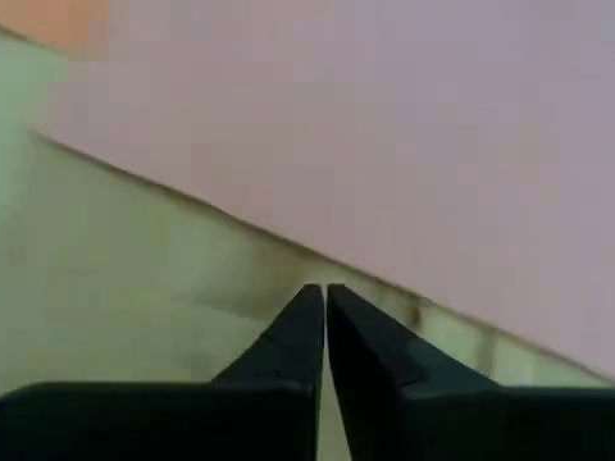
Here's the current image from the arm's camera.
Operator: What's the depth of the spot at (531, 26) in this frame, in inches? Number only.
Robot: 8.3
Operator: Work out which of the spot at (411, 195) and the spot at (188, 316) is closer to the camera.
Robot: spot at (188, 316)
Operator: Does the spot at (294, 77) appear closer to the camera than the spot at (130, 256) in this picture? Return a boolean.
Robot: false
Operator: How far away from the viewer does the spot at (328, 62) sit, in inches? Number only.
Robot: 6.7
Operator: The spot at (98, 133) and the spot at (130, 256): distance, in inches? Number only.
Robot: 1.7
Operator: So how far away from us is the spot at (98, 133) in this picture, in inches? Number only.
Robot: 5.3
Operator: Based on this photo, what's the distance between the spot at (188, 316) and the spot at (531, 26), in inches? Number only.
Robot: 8.3
